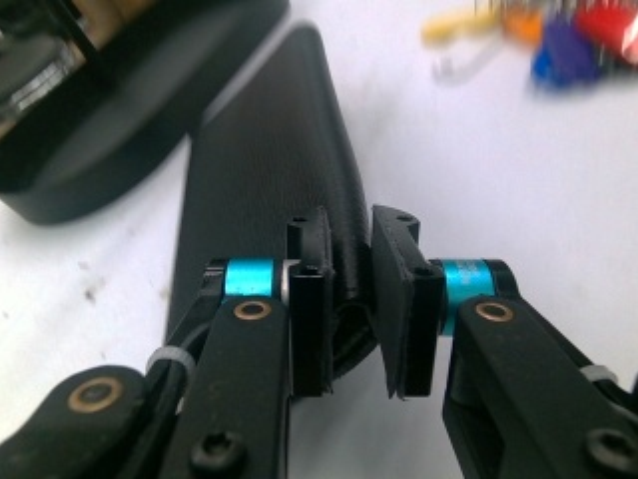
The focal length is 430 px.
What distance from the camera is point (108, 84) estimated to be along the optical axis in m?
0.377

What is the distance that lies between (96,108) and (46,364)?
24.5cm

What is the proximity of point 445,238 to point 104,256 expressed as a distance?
18.3cm

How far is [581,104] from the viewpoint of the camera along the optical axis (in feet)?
0.625

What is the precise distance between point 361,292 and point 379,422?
0.063 metres

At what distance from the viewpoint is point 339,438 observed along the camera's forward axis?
0.456 feet

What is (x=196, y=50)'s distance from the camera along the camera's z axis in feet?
1.224

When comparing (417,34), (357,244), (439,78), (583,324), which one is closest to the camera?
(357,244)

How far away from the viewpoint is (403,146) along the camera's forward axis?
0.213 m

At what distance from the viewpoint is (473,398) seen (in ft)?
0.236

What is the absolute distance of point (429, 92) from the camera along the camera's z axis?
0.231m

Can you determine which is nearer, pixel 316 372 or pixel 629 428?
pixel 629 428

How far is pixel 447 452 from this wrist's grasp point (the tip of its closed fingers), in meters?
0.064

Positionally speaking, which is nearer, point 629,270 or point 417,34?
point 629,270

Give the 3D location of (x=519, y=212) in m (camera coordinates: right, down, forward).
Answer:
(0.077, -0.010, 0.168)

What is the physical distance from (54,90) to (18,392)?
10.20 inches

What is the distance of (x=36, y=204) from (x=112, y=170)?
0.052 meters

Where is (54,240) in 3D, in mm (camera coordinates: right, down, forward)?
(-165, 1, 266)

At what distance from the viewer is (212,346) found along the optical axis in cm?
6.2

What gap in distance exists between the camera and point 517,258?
0.514 ft

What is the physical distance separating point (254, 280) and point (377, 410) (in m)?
0.079

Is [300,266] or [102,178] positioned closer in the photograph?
[300,266]

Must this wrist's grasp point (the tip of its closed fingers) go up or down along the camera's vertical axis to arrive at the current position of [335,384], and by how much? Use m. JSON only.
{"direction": "down", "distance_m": 0.043}

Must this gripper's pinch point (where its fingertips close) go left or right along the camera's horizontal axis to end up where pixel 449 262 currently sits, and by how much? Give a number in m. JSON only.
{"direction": "right", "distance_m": 0.018}

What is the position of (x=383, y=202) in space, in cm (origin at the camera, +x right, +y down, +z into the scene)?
(2.9, -1.7, 19.4)

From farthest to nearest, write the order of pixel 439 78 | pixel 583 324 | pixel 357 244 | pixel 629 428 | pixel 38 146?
pixel 38 146 → pixel 439 78 → pixel 583 324 → pixel 357 244 → pixel 629 428

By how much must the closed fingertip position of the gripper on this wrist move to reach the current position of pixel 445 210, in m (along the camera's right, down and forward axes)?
(0.045, -0.019, 0.067)
